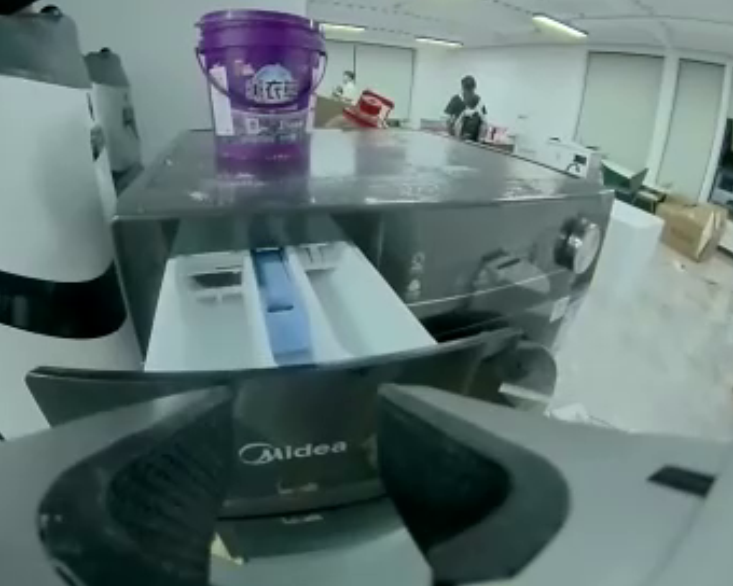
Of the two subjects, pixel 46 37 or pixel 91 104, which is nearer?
pixel 46 37

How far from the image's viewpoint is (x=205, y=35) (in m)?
0.278

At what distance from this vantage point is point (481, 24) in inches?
180.24

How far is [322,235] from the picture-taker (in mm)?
248

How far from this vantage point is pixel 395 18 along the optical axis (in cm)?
458.8

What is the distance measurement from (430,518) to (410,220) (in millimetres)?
213

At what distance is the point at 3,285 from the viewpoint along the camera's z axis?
261 millimetres

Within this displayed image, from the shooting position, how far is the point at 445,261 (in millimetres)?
303

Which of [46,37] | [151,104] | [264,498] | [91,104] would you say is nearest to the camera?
[264,498]

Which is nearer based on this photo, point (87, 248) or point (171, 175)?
point (171, 175)

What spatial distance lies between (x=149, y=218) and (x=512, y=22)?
658.3 cm

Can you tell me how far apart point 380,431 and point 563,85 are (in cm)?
669.1

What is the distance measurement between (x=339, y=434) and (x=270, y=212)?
0.157m

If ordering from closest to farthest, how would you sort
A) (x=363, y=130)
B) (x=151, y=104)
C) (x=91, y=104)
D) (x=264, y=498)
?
(x=264, y=498), (x=91, y=104), (x=363, y=130), (x=151, y=104)

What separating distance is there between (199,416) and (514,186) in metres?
0.377

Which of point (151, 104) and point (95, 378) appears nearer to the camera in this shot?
point (95, 378)

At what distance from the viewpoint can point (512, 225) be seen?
322 mm

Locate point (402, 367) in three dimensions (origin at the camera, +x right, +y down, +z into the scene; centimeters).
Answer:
(1.5, 3.2, 14.2)

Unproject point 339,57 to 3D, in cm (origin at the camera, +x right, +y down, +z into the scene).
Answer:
(-34.7, -420.6, 484.9)

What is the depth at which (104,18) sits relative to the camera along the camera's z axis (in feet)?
2.658

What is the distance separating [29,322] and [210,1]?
62.90 inches

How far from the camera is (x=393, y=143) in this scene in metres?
0.571

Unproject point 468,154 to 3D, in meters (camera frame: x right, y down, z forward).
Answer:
(0.186, -0.236, 0.534)
